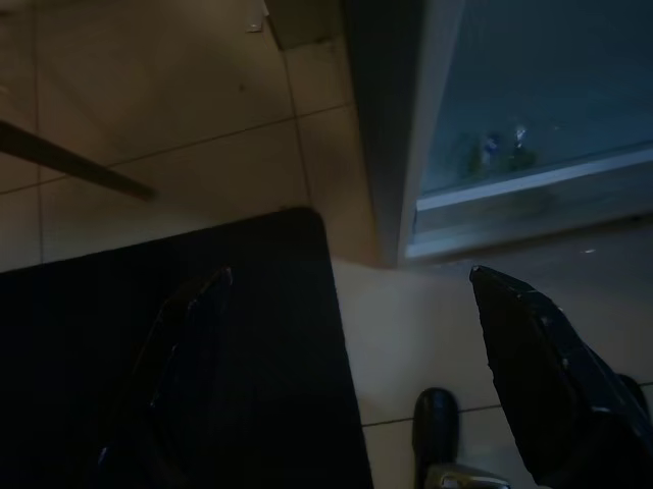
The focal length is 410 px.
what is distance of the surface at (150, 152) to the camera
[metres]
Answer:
0.852 metres
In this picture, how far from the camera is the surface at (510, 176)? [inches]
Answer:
16.9 inches
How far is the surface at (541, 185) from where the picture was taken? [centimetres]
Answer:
42.7 centimetres
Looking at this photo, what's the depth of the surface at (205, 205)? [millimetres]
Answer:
817 millimetres
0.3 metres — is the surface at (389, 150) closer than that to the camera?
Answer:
yes
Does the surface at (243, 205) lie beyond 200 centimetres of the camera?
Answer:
no
